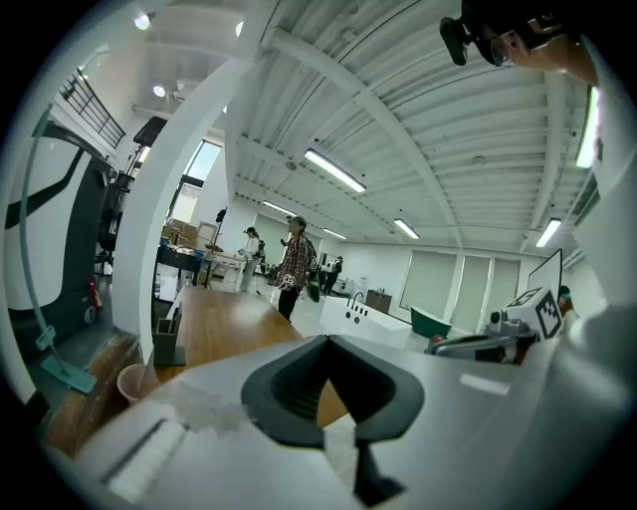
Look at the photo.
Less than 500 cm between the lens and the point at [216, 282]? yes
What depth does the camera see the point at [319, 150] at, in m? 2.095 m or so.
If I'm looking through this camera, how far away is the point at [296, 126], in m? Close to 1.699 m.
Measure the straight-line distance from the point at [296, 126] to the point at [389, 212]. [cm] That's roughly 284.7 cm.
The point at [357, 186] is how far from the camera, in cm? The point at [357, 186] sits about 230.5 cm away.
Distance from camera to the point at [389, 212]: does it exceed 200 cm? yes
